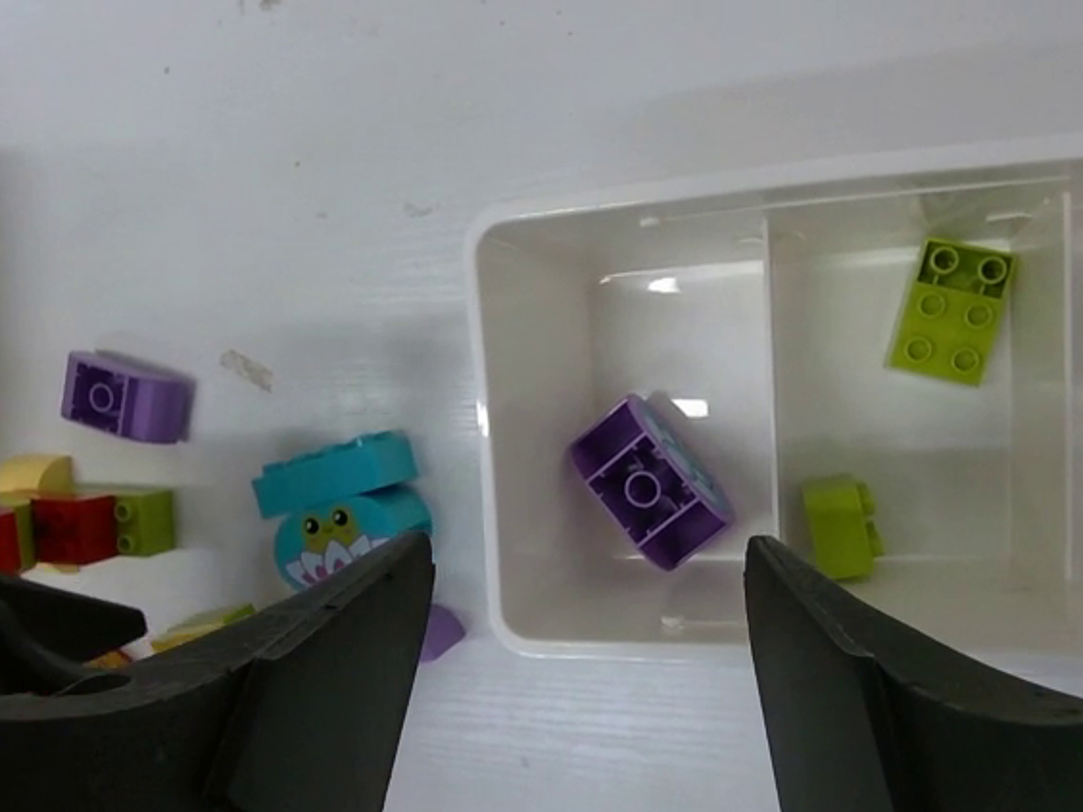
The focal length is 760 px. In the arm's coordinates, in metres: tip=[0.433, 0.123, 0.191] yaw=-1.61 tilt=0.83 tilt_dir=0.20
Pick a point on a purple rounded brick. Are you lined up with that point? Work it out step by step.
Purple rounded brick: at (118, 394)
Where the gripper would land if it went straight down: (687, 484)
Gap right in the picture ≈ -0.278 m
Gap up in the picture ≈ 0.032 m
Picture right, in the arm's axes = (cos(yaw), sin(yaw)) = (cos(-1.61), sin(-1.61)) = (-0.039, -0.999)
Picture up, in the arm's axes = (-sin(yaw), cos(yaw)) = (0.999, -0.039)
Move = gap right · picture right + gap up · picture up = -0.278 · (-0.039, -0.999) + 0.032 · (0.999, -0.039) = (0.043, 0.276) m
Target = tip + move = (0.433, 0.123) + (0.043, 0.276) = (0.476, 0.399) m
Length of the move = √(0.043² + 0.276²) = 0.279 m
Lined up (within 0.02 m)? 0.279 ≥ 0.02, so no
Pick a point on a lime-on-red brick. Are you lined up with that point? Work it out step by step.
Lime-on-red brick: at (73, 526)
Where the gripper would land if it went straight down: (687, 484)
Gap right in the picture ≈ -0.287 m
Gap up in the picture ≈ -0.029 m
Picture right, in the arm's axes = (cos(yaw), sin(yaw)) = (cos(-1.61), sin(-1.61)) = (-0.039, -0.999)
Picture up, in the arm's axes = (-sin(yaw), cos(yaw)) = (0.999, -0.039)
Move = gap right · picture right + gap up · picture up = -0.287 · (-0.039, -0.999) + (-0.029) · (0.999, -0.039) = (-0.018, 0.288) m
Target = tip + move = (0.433, 0.123) + (-0.018, 0.288) = (0.415, 0.411) m
Length of the move = √((-0.018)² + 0.288²) = 0.289 m
Lined up (within 0.02 m)? 0.289 ≥ 0.02, so no
